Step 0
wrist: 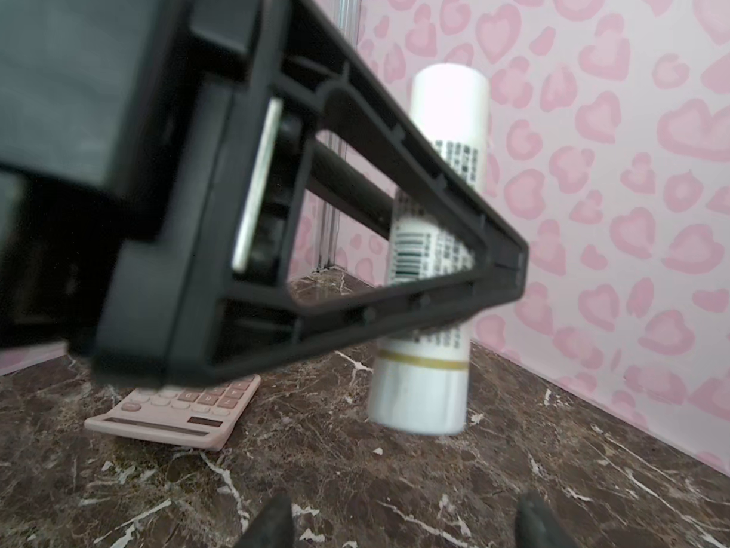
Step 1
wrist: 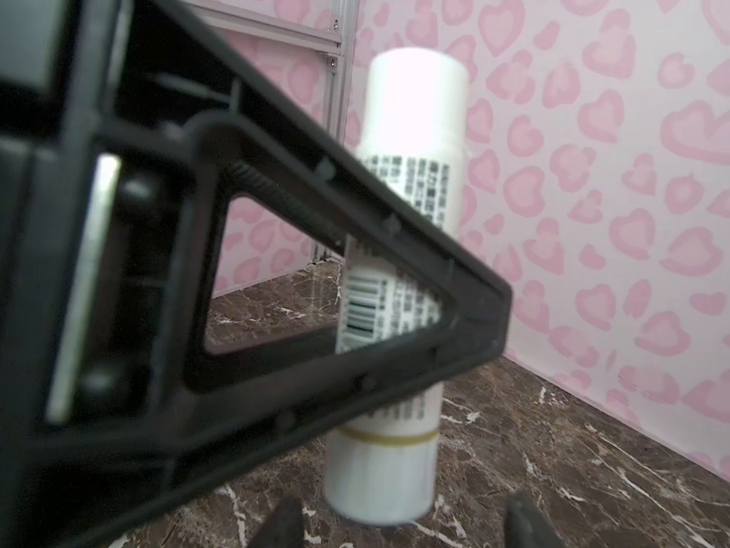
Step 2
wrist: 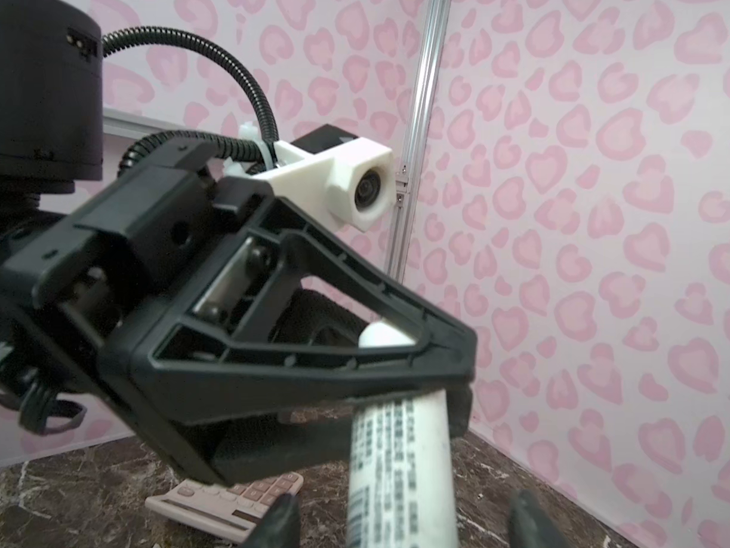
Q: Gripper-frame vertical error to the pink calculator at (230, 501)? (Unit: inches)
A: Down by 13.3 inches
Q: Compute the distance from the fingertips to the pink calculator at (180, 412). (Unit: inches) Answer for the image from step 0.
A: 16.0 inches
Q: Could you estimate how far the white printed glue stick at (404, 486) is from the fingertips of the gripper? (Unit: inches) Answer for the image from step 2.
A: 0.2 inches
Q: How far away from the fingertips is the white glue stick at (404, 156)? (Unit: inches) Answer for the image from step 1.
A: 2.8 inches
